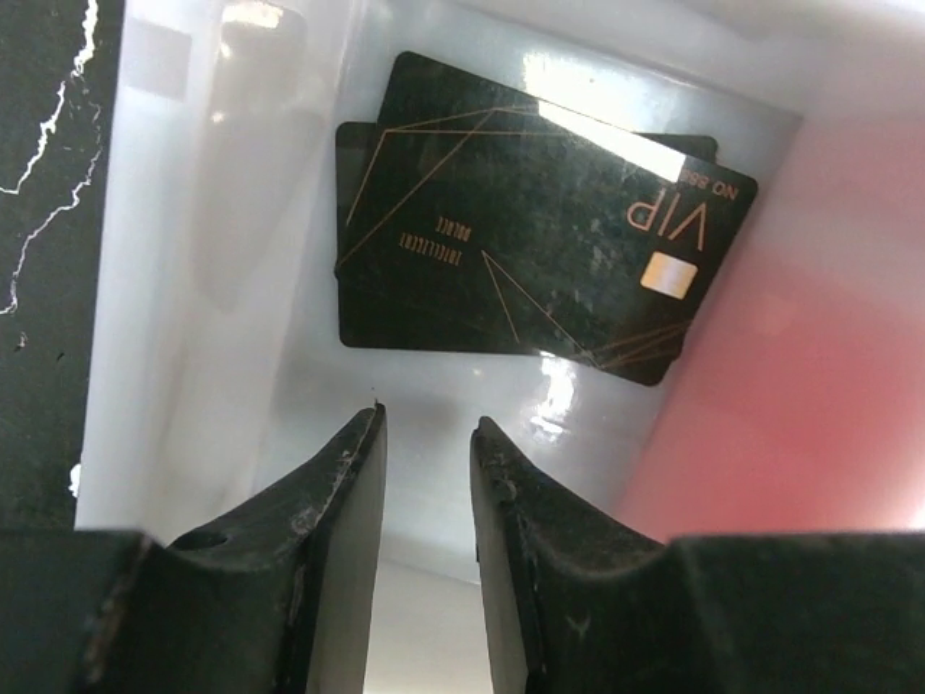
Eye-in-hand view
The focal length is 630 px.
Question: Laying a cloth over one half of the frame, left or right, which half leaves the part of the white bin near (898, 83) covered?
Answer: right

Question: Cutting the print down the middle and keeping only the left piece, would you still have most of the white bin near (898, 83)?
Answer: no

